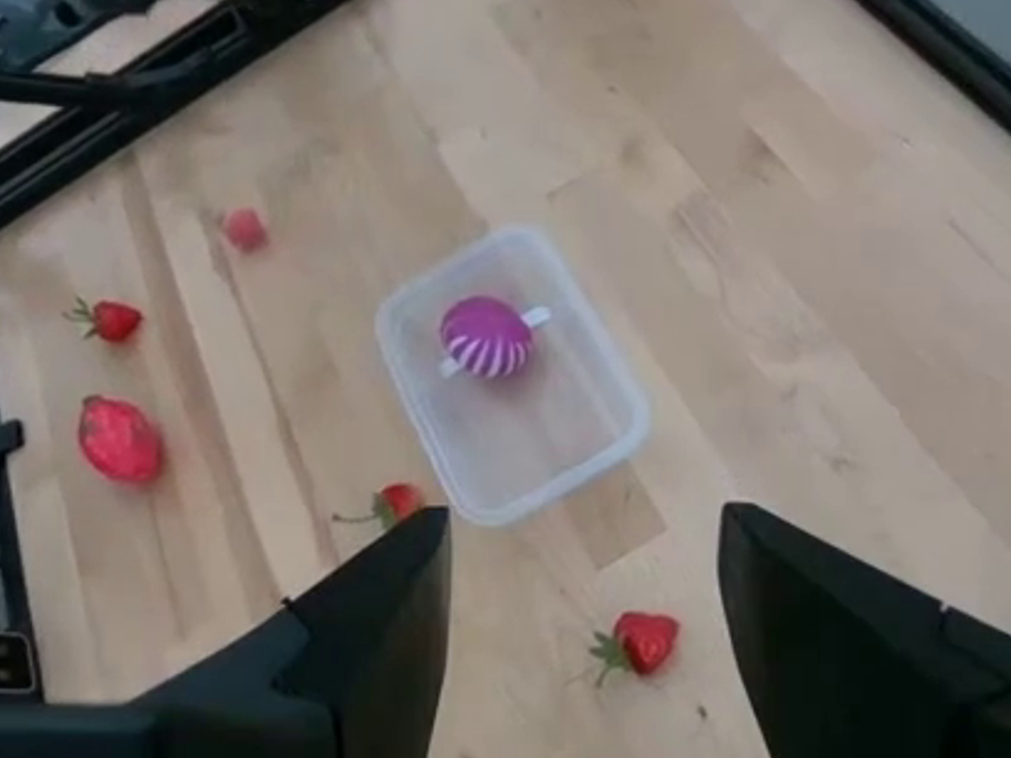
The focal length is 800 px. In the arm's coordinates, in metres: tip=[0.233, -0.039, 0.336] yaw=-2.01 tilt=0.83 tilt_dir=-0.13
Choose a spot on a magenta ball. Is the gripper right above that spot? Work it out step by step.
Magenta ball: at (489, 338)
Where the gripper would land: (742, 699)
Error right in the picture ≈ -0.122 m
Error up in the picture ≈ 0.206 m
Picture right, in the arm's axes = (cos(yaw), sin(yaw)) = (cos(-2.01), sin(-2.01)) = (-0.425, -0.905)
Picture up, in the arm's axes = (-sin(yaw), cos(yaw)) = (0.905, -0.425)
Move = error right · picture right + error up · picture up = -0.122 · (-0.425, -0.905) + 0.206 · (0.905, -0.425) = (0.238, 0.023) m
Goal = tip + move = (0.233, -0.039) + (0.238, 0.023) = (0.471, -0.016) m
Distance to move = √(0.238² + 0.023²) = 0.239 m
Lined up (within 0.02 m)? 0.239 ≥ 0.02, so no
